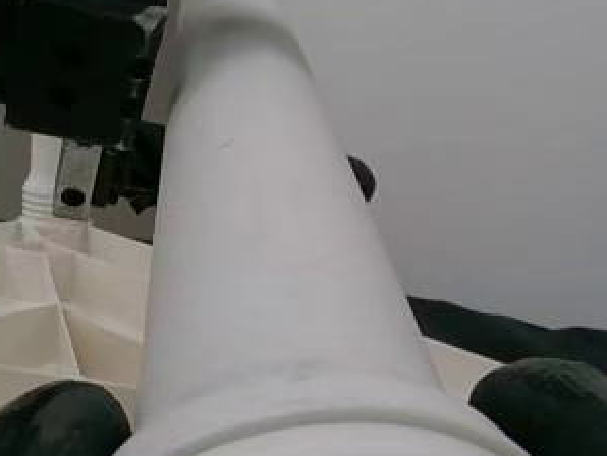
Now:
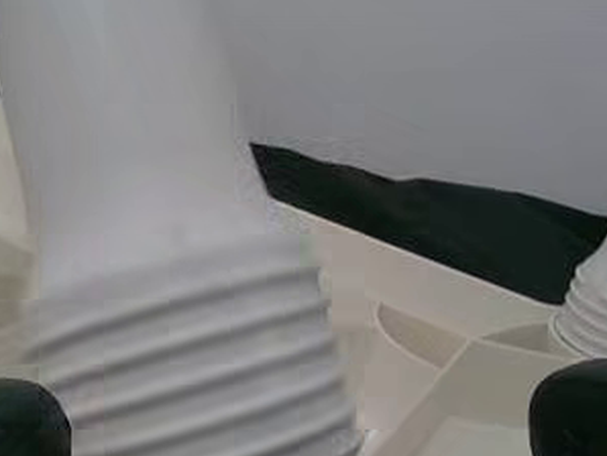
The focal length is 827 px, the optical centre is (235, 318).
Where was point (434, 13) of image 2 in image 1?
[559, 194]
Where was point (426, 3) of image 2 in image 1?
[551, 186]
